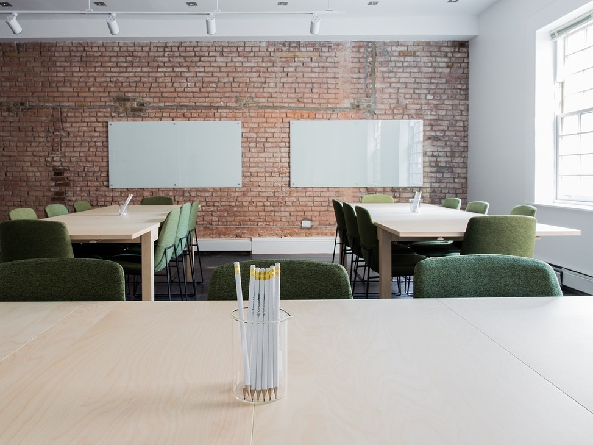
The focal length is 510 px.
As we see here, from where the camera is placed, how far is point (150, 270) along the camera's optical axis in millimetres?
3474

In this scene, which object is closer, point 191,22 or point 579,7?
point 579,7

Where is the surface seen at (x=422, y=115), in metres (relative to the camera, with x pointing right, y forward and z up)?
(1.93, 8.00, 1.65)

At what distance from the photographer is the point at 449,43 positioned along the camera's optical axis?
797 cm

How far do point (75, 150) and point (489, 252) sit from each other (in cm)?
649

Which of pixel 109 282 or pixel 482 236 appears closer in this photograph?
pixel 109 282

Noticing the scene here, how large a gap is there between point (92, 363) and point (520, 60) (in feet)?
22.1

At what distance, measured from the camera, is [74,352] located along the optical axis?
112 centimetres

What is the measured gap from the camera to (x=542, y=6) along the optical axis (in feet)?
19.7

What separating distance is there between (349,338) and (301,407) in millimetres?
415

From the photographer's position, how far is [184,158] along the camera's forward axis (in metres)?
7.77

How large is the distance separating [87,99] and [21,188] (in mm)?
1736

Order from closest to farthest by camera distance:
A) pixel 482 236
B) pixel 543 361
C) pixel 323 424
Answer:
pixel 323 424 < pixel 543 361 < pixel 482 236

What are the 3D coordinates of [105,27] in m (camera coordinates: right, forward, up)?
(-2.82, 7.36, 2.88)

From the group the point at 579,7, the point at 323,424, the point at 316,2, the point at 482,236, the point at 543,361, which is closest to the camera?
the point at 323,424

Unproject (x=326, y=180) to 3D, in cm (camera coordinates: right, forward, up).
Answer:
(46, 795, 66)

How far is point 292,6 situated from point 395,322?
6512 millimetres

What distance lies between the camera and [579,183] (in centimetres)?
592

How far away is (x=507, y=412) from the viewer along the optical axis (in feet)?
2.83

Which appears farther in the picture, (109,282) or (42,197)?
(42,197)

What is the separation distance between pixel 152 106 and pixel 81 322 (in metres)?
6.85

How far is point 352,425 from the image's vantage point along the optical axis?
2.64 feet

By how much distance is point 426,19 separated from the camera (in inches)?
299
